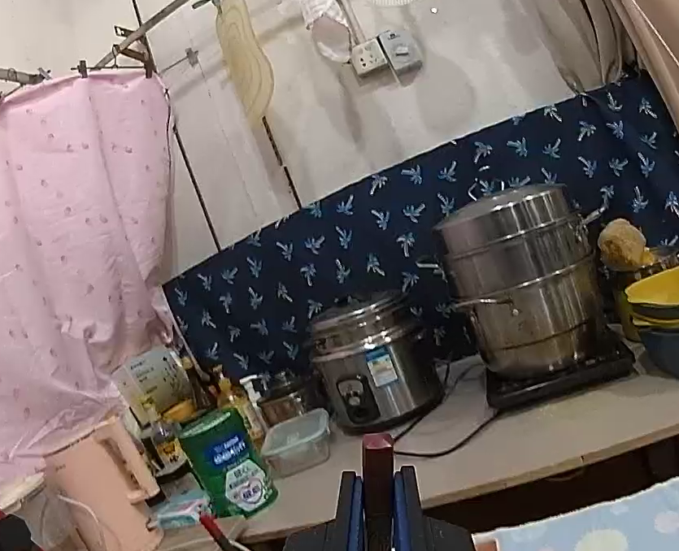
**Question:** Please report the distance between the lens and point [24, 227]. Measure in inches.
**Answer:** 41.8 in.

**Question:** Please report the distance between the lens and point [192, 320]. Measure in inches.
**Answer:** 57.2 in.

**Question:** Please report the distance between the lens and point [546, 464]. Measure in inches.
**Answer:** 24.6 in.

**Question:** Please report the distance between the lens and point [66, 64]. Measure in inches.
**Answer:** 57.3 in.

